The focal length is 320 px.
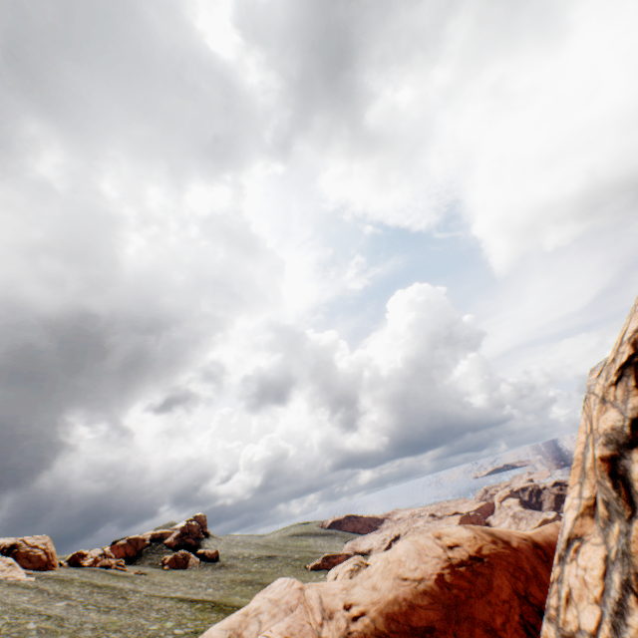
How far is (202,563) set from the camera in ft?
252

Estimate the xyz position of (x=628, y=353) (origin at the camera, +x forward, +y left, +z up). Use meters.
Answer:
(7.98, -7.75, -0.86)

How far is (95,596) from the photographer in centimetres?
4697

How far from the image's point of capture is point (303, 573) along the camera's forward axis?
76.6 meters

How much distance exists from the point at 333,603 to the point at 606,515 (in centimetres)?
1276

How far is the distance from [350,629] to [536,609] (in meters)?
7.17

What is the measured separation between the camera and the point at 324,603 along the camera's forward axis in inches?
589

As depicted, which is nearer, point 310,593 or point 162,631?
point 310,593

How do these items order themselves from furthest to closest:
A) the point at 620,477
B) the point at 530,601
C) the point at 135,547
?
the point at 135,547 → the point at 530,601 → the point at 620,477

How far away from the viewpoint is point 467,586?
41.4 feet

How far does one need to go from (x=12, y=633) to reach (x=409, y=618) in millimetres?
30718

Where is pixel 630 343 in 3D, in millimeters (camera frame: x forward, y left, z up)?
(8031, -7843, -615)

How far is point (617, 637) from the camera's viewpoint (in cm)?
638

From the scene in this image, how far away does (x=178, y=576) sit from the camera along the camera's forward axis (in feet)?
221

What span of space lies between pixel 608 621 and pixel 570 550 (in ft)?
6.05

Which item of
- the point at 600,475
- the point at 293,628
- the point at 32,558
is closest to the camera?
the point at 600,475

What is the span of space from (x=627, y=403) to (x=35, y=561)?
273ft

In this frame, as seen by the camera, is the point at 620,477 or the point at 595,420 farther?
the point at 595,420

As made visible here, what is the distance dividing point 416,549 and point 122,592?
59344 millimetres

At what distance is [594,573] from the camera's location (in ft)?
24.8

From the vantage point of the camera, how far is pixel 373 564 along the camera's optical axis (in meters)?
15.5

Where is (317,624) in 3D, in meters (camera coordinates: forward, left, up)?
(13.89, 0.07, -13.30)

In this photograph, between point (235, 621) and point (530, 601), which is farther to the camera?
point (235, 621)
